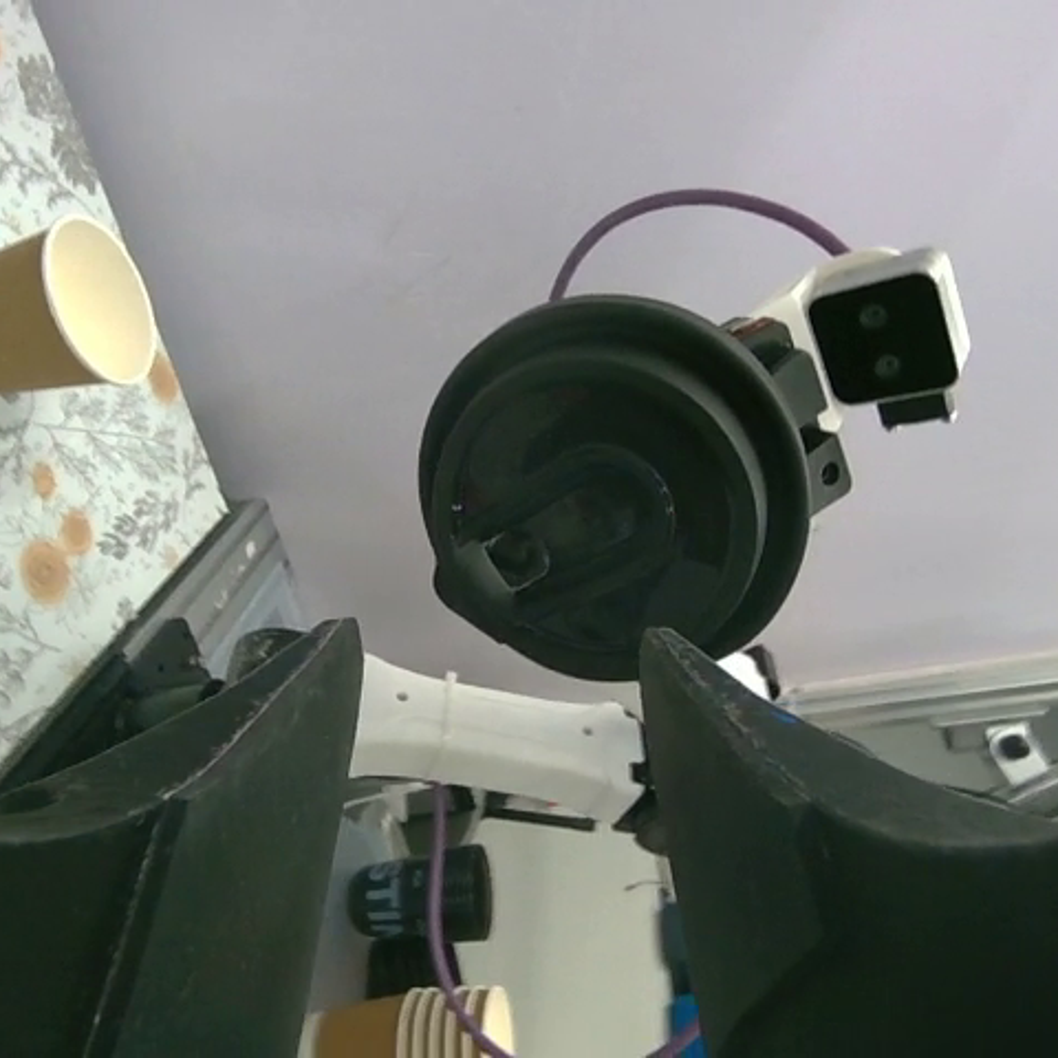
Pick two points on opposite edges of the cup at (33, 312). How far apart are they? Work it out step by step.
Real size ≈ 7.5 cm
Opposite edges: (28, 239), (39, 389)
Size in pixels = √((39 − 28)² + (389 − 239)²) = 150 px
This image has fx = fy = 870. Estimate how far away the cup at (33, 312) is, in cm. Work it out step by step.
Depth = focal length × real size / size in pixels = 870 × 7.5 / 150 = 43.5 cm
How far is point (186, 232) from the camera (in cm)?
68.1
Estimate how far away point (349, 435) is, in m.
0.758
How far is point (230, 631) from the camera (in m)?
0.701
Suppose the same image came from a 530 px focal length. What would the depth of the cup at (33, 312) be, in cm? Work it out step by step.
Depth = focal length × real size / size in pixels = 530 × 7.5 / 150 = 26.5 cm
